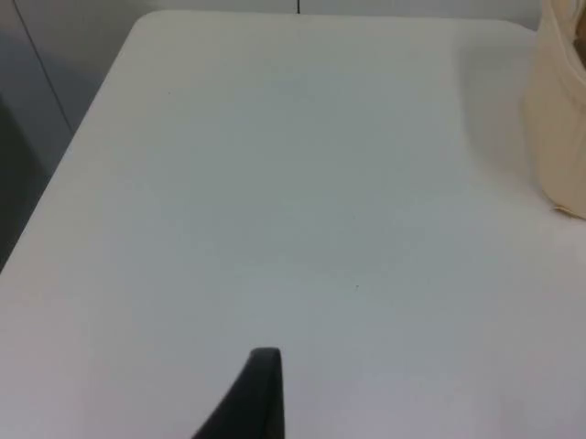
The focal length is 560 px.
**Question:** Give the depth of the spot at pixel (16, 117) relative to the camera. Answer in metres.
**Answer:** 0.955

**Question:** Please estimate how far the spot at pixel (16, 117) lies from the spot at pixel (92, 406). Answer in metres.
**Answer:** 0.722

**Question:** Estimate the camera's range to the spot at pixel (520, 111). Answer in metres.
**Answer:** 0.606

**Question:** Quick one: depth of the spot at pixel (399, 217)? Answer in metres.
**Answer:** 0.508

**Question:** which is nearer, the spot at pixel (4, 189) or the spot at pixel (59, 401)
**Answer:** spot at pixel (59, 401)

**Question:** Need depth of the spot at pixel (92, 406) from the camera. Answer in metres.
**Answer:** 0.394

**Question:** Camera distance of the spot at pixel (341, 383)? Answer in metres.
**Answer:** 0.404

